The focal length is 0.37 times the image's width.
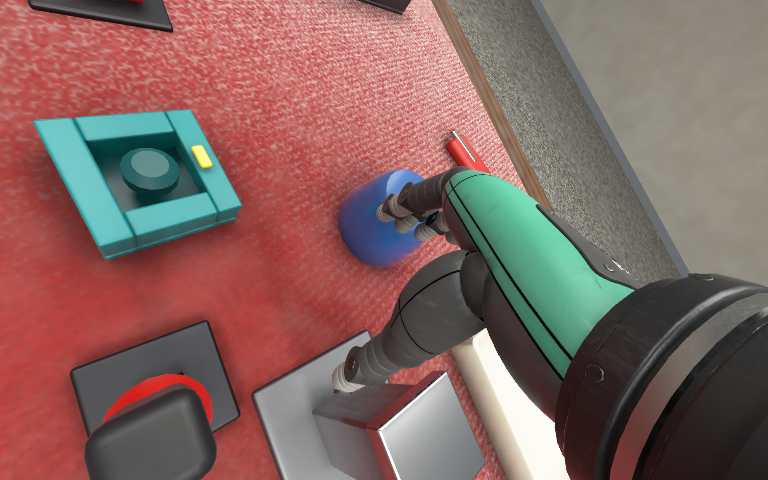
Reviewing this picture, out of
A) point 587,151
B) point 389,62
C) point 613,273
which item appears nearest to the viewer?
point 613,273

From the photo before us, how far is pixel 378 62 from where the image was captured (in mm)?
443

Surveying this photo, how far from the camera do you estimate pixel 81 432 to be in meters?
0.167

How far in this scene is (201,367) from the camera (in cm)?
19.7

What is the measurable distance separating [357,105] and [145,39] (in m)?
0.213

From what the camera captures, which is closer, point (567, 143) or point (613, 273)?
point (613, 273)

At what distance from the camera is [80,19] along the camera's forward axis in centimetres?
23.8

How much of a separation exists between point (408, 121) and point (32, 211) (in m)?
0.387

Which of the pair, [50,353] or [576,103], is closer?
[50,353]

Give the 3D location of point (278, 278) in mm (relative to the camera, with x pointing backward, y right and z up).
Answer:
(-256, -90, -33)

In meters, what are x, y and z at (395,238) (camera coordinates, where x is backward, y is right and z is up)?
(-0.271, 0.010, 0.001)

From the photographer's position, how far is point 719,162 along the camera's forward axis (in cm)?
415.3

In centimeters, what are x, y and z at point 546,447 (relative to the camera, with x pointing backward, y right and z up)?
(-36.0, 19.4, -24.8)

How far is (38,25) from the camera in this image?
0.221m

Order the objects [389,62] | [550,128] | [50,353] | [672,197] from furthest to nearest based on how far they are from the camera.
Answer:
[672,197] → [550,128] → [389,62] → [50,353]

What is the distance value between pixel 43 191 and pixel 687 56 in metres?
6.406

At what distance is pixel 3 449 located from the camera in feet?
0.497

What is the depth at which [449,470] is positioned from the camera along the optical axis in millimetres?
157

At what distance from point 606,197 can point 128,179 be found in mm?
4447

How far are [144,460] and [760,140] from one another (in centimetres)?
631.2

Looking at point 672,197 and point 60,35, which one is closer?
point 60,35

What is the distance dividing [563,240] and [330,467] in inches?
9.38

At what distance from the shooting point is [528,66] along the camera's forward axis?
3.613m
